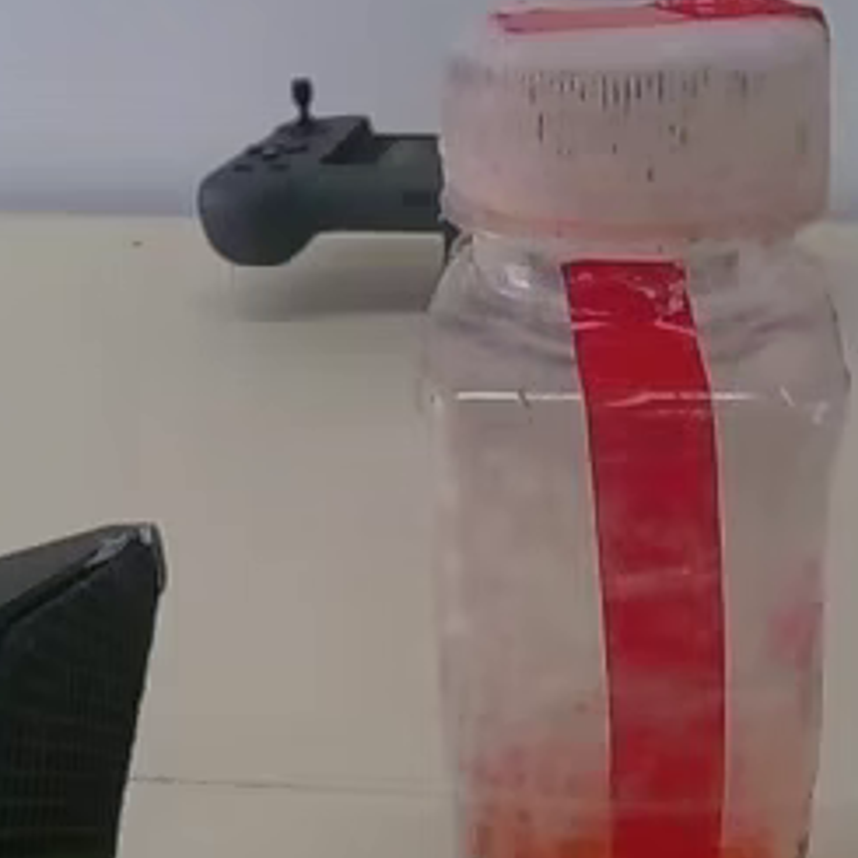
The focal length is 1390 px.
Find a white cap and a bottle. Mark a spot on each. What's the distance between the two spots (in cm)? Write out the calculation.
White cap: at (635, 120), depth ≈ 12.4 cm
Bottle: at (635, 383), depth ≈ 12.6 cm
Gap across the image ≈ 2.4 cm
Depth gap = 12.6 - 12.4 = 0.2 cm
Straight-line distance = sqrt(gap across the image^2 + depth gap^2) = sqrt(2.4^2 + 0.2^2) = 2.4 cm
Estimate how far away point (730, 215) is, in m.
0.128
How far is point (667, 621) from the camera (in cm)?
13.4
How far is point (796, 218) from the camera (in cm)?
13.3
